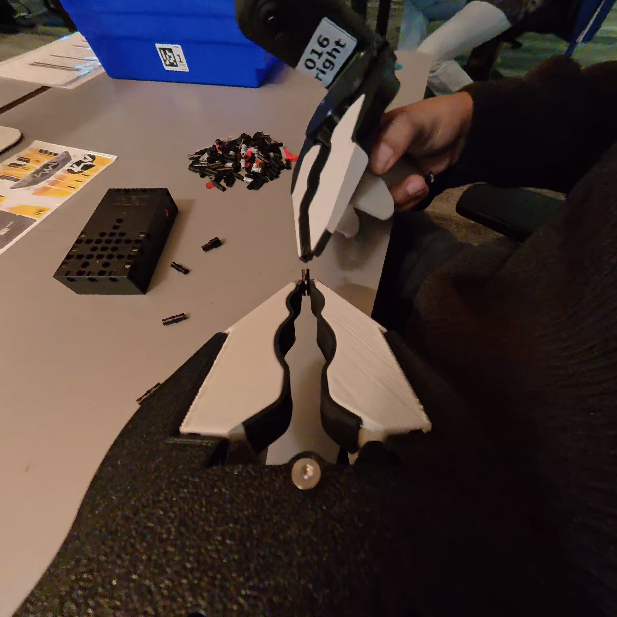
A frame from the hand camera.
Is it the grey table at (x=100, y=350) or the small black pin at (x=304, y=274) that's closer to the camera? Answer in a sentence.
The small black pin is nearer the lens.
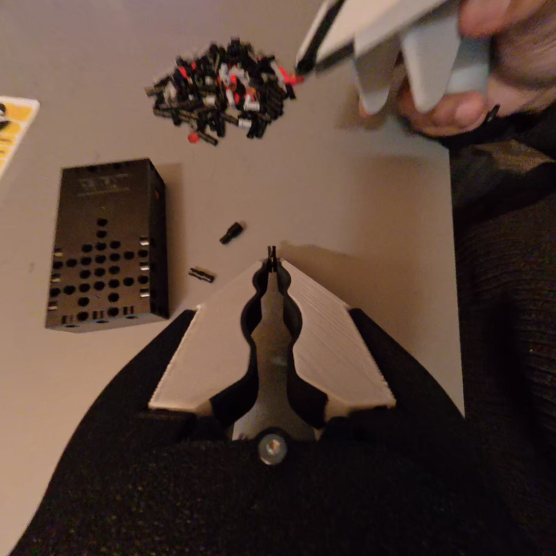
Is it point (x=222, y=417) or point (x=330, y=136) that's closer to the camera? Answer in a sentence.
Point (x=222, y=417) is nearer the lens.
